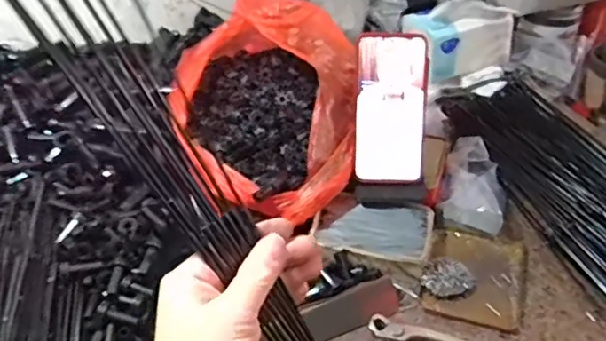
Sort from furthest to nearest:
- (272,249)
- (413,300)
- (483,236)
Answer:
(483,236) > (413,300) > (272,249)

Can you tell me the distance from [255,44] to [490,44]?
371mm

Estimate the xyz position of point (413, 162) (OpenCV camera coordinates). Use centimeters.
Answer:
(12.6, -0.9, 62.8)

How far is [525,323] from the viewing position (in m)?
0.560

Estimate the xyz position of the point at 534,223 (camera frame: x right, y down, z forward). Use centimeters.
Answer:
(27.6, 6.3, 65.2)

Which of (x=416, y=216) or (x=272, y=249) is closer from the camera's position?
(x=272, y=249)

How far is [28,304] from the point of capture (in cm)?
53.0

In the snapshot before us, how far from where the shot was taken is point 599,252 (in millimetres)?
580

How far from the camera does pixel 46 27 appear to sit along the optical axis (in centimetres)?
80.5

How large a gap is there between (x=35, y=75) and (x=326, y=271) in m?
0.498

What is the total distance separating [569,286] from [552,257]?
1.60 inches

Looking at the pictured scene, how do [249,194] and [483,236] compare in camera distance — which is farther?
[483,236]

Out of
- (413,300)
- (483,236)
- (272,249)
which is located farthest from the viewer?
(483,236)

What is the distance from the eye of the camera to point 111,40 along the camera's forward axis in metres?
0.834

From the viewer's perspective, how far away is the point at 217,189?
0.598m

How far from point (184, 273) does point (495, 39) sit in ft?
2.303

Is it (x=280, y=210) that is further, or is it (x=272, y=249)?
(x=280, y=210)

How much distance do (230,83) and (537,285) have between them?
42.5 centimetres

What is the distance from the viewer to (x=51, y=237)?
579 mm

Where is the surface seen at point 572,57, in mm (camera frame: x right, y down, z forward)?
(416, -174, 842)

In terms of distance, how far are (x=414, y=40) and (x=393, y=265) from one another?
24.5 cm

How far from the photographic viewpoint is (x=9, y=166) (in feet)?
2.365

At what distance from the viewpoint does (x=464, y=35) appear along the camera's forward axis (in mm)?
812
